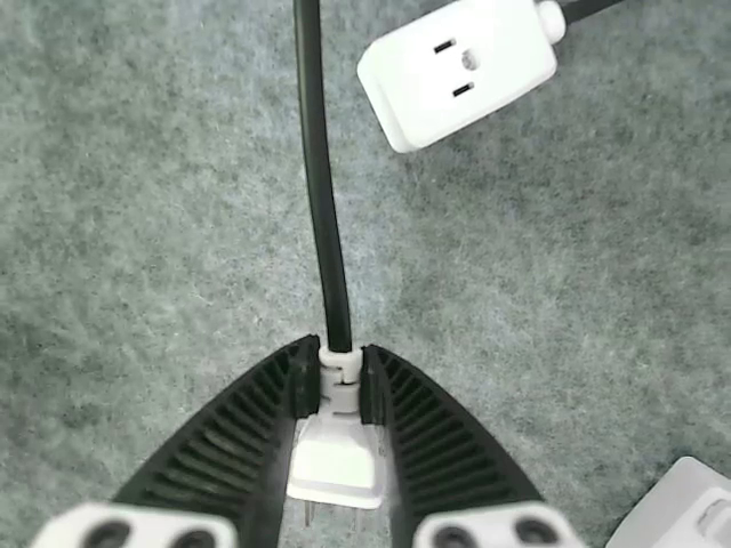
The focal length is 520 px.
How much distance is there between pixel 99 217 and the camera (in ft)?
0.620

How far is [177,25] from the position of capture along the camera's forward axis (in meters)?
0.173

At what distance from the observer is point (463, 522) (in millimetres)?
73

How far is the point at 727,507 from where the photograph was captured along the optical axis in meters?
0.164

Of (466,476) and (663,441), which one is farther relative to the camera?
(663,441)

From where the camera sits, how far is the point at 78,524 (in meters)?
0.071

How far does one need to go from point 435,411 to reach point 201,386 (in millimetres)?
117

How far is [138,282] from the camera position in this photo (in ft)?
0.626

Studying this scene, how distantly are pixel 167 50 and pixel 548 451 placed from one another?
193mm

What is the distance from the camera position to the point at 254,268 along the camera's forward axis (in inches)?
7.19

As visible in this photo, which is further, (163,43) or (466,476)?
(163,43)

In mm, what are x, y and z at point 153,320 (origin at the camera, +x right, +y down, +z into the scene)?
(-76, 19, 191)

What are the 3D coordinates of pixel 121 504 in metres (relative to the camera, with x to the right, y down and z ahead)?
(-0.035, 0.035, 0.077)

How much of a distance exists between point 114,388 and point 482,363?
0.450 ft

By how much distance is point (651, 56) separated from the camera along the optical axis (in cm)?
16.3

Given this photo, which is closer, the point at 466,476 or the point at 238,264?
the point at 466,476

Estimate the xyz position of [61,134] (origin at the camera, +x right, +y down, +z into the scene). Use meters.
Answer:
(-0.106, -0.048, 0.185)

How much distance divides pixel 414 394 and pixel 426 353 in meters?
0.074

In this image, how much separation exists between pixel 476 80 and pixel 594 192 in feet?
0.212

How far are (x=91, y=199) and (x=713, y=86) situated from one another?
8.36 inches

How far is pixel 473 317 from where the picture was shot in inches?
7.09
